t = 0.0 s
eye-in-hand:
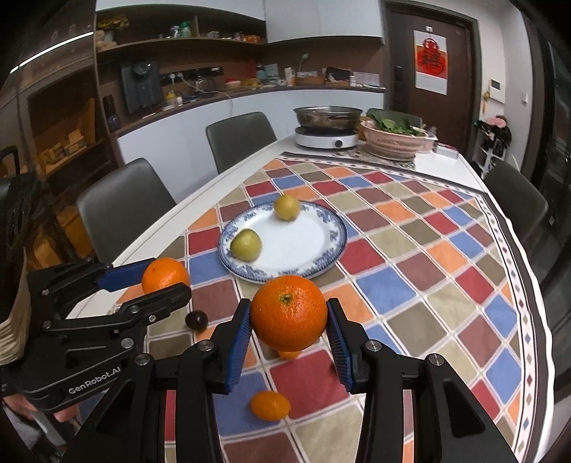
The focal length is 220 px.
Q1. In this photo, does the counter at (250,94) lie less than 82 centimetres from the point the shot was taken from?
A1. no

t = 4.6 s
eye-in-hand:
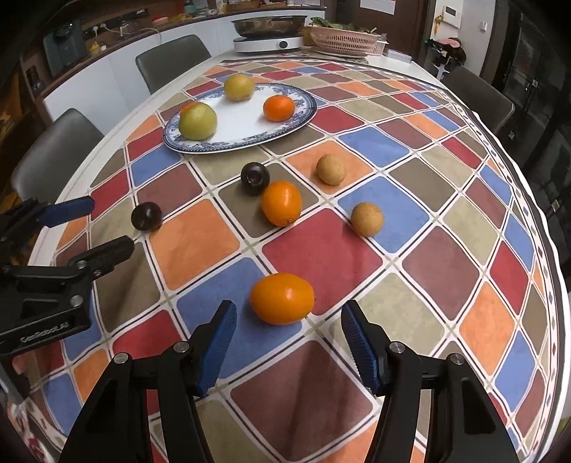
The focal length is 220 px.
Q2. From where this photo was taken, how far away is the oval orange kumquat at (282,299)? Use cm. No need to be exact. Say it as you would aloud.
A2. twelve centimetres

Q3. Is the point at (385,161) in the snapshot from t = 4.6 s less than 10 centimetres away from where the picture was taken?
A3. no

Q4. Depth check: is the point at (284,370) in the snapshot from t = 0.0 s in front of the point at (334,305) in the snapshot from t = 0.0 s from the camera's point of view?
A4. no

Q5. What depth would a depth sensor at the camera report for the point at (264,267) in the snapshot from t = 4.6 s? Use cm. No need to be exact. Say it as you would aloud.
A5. fifteen centimetres

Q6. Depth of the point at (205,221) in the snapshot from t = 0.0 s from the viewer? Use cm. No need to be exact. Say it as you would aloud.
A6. forty-four centimetres

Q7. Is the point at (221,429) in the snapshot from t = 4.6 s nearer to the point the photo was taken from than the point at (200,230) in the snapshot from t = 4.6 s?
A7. yes

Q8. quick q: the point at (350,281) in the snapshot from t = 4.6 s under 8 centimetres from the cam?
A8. no

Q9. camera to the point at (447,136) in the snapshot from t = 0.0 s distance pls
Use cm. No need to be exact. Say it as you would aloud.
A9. one hundred fifty-nine centimetres

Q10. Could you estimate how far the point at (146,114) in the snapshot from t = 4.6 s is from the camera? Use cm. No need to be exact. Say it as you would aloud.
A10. thirty-one centimetres

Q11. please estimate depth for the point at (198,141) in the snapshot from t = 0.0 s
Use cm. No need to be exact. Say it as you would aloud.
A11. one hundred three centimetres

